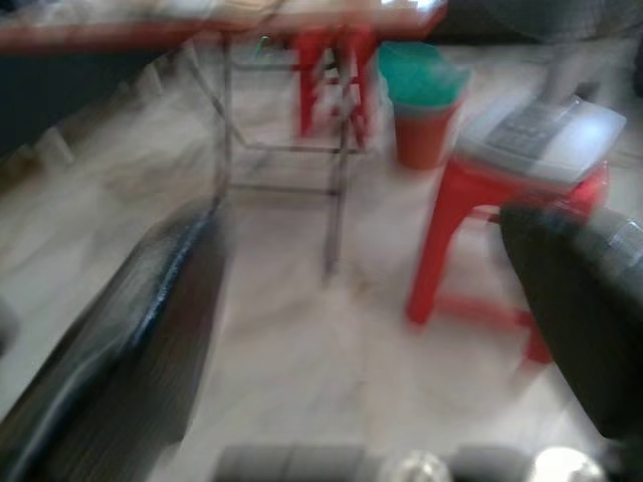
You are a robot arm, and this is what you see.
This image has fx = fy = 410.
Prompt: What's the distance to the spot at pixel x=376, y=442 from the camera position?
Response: 82.9 cm

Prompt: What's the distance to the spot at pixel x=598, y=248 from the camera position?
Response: 6.8 cm

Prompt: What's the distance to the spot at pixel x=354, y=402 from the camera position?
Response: 89.6 cm

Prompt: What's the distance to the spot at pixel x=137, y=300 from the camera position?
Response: 6.1 cm

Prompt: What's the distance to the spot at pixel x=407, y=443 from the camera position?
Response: 82.1 cm

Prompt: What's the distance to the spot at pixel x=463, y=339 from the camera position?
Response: 97.6 cm

